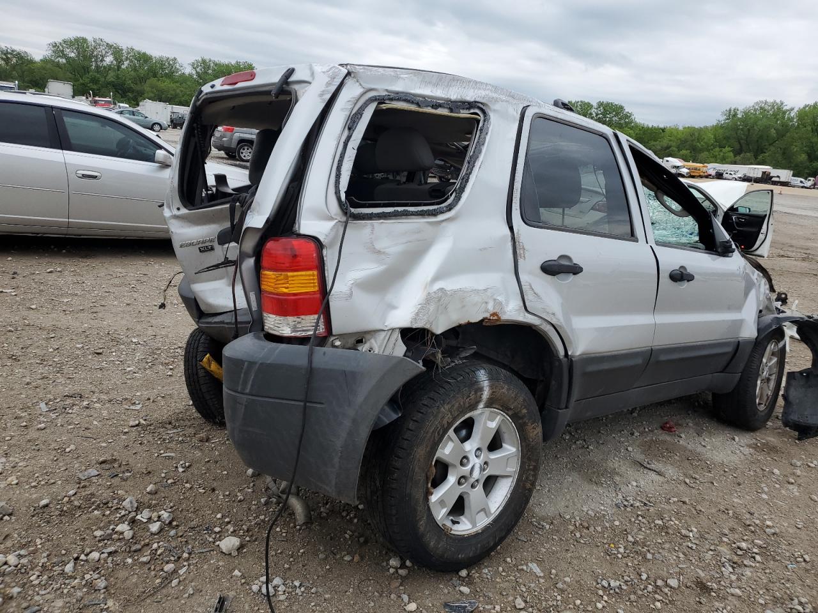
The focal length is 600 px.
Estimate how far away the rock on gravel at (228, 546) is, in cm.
251.0
